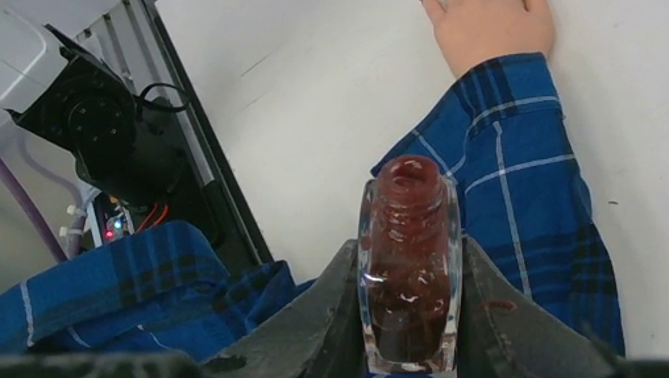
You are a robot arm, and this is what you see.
Measure how much further back the point at (543, 202) is relative to the point at (337, 271). [mm]
Answer:
191
For this image, determine the depth of the point at (627, 328). [mm]
Answer:
297
Answer this for the image: the point at (8, 69) closer to the camera than the point at (161, 333)?
Answer:
no
